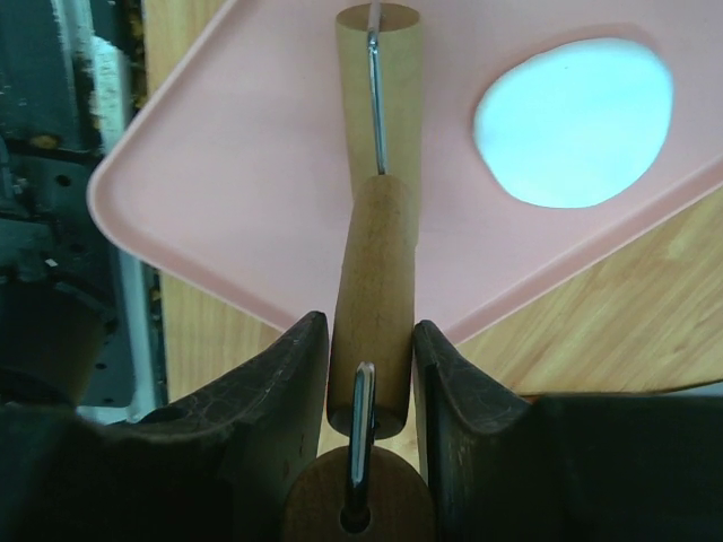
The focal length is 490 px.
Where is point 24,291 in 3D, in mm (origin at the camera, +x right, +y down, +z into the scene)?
(-166, 10, 247)

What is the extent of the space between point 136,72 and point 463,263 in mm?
186

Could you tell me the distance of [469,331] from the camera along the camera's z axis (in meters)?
0.320

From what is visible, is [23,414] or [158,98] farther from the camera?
[158,98]

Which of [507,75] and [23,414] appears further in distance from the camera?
[507,75]

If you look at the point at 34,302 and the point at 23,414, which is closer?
the point at 23,414

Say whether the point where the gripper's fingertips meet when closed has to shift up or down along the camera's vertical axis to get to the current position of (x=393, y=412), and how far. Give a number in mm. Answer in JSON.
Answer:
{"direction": "down", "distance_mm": 18}

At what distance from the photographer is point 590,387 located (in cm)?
38.5

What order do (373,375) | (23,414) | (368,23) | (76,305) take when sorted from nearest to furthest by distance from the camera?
(23,414) < (373,375) < (368,23) < (76,305)

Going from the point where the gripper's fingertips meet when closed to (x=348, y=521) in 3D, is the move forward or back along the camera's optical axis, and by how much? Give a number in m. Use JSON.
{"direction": "back", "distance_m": 0.062}

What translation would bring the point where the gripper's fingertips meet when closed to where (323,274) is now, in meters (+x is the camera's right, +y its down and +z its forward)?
(-0.024, -0.015, 0.129)

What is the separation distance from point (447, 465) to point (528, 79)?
169mm

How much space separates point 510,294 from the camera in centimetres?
29.6

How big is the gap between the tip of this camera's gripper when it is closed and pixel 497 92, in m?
0.118

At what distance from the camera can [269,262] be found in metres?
0.270

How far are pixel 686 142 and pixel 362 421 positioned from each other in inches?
8.90

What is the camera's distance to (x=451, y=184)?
0.788 feet

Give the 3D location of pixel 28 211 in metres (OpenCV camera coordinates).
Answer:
(-0.155, -0.028, 0.233)

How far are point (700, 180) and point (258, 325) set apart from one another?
26.3 centimetres

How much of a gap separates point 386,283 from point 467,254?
0.470ft

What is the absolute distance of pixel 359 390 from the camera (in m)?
0.109

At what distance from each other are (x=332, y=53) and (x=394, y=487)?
16.5 cm

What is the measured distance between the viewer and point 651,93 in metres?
0.191

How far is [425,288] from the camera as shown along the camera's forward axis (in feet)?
0.954

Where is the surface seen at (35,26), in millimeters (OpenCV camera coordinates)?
(-120, -91, 184)

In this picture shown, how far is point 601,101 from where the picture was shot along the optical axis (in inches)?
7.65

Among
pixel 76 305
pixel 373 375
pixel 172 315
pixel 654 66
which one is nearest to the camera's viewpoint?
pixel 373 375
